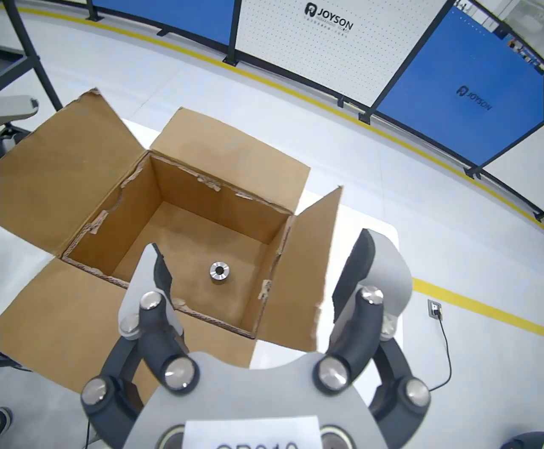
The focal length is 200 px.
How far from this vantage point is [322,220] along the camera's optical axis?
0.30 metres

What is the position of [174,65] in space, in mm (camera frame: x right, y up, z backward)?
(-806, 1399, -1733)

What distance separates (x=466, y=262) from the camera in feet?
5.46

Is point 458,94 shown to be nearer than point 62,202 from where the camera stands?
No

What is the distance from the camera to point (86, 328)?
0.781ft

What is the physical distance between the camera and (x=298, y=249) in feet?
1.06

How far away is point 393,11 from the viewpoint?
1391 mm

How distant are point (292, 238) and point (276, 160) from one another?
17.1 centimetres

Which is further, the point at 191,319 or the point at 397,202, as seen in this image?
the point at 397,202

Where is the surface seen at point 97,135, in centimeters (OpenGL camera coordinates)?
(-25.0, 13.2, -29.4)

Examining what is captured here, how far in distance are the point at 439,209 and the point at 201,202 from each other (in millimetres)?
2300

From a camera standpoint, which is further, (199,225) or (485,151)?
(485,151)

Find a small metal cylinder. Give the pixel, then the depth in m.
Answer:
[219, 270], 0.459 m

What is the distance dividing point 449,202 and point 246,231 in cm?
241.1

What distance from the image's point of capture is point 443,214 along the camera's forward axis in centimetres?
185.9

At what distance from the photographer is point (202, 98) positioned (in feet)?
5.43

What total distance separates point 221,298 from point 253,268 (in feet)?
0.32

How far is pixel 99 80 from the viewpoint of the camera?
1436 millimetres
